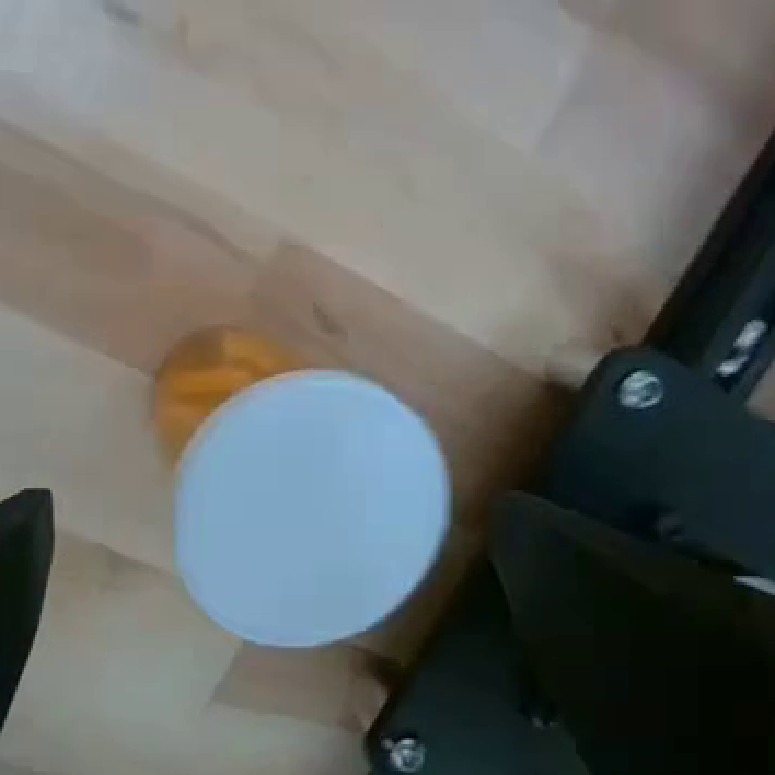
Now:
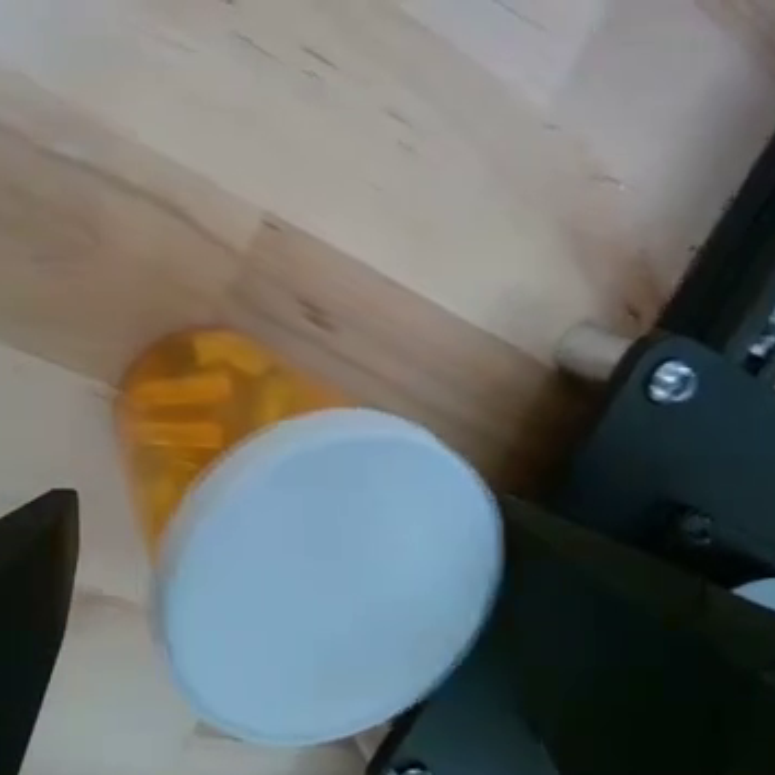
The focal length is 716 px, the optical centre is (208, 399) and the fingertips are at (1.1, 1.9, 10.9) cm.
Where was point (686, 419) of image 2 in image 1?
[655, 424]
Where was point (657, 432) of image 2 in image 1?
[628, 435]
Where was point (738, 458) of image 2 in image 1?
[709, 464]
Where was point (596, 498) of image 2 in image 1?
[577, 494]
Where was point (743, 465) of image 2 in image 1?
[714, 471]
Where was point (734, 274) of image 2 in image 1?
[706, 300]
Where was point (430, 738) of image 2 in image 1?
[424, 710]
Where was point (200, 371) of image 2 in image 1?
[225, 364]
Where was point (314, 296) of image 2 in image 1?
[325, 306]
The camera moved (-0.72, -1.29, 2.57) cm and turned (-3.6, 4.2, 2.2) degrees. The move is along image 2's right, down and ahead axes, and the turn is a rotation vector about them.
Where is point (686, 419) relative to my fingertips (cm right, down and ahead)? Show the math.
Match in image 1: (655, 424)
Lens distortion: small
Without the rotation = (655, 424) rotated by (3.6, -4.2, -2.2) degrees = (585, 363)
Shift in x = 585 - 686 = -101 px
Pixels from centre = 585 - 208 = 377 px
Depth = (focal length × move right - pixels from centre × move ahead) / shift = (716 × (-0.72) - 377 × 2.57) / (-101) = (-515.52 - 968.89) / (-101) = -1484.41 / (-101) = 14.7 cm
Right of the camera = (x - centre x) × depth / focal length = (686 - 208) × 14.7 / 716 = 9.8 cm
Down from the camera = (y - centre y) × depth / focal length = (419 - 399) × 14.7 / 716 = 0.4 cm
Offset = (right, down, depth) - fingertips = (9.8, 0.4, 14.7) - (1.1, 1.9, 10.9) = (8.7, -1.5, 3.8) cm
Would closing now pinch that exact spot? no
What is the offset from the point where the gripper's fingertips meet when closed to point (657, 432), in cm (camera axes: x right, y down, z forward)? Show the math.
Match in image 1: (628, 435)
Lens distortion: small
Without the rotation = (628, 435) rotated by (3.6, -4.2, -2.2) degrees = (560, 375)
Shift in x = 560 - 657 = -97 px
Pixels from centre = 560 - 208 = 352 px
Depth = (focal length × move right - pixels from centre × move ahead) / shift = (716 × (-0.72) - 352 × 2.57) / (-97) = (-515.52 - 904.64) / (-97) = -1420.16 / (-97) = 14.6 cm
Right of the camera = (x - centre x) × depth / focal length = (657 - 208) × 14.6 / 716 = 9.2 cm
Down from the camera = (y - centre y) × depth / focal length = (432 - 399) × 14.6 / 716 = 0.7 cm
Offset = (right, down, depth) - fingertips = (9.2, 0.7, 14.6) - (1.1, 1.9, 10.9) = (8.1, -1.2, 3.7) cm
Would closing now pinch that exact spot? no
